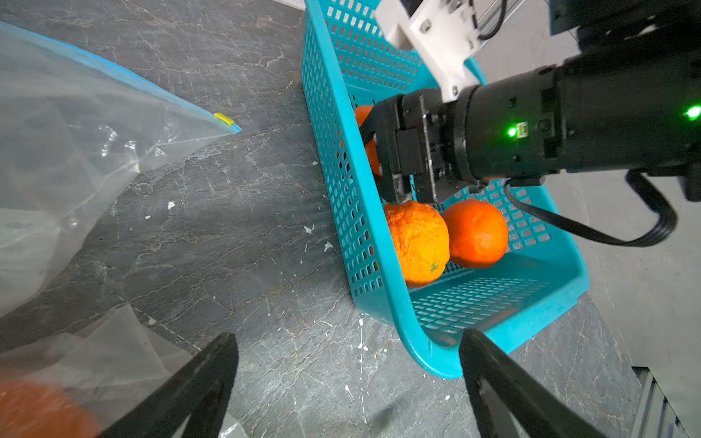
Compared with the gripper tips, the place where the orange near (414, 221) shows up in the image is higher.
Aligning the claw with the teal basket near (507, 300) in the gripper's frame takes 13.2 cm right and 6.8 cm down.
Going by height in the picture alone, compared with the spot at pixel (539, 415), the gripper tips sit higher.
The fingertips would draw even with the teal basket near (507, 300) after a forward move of 8.8 cm.
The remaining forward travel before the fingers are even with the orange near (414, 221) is 11.8 cm.
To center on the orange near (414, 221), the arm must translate right.
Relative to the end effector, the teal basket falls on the right.
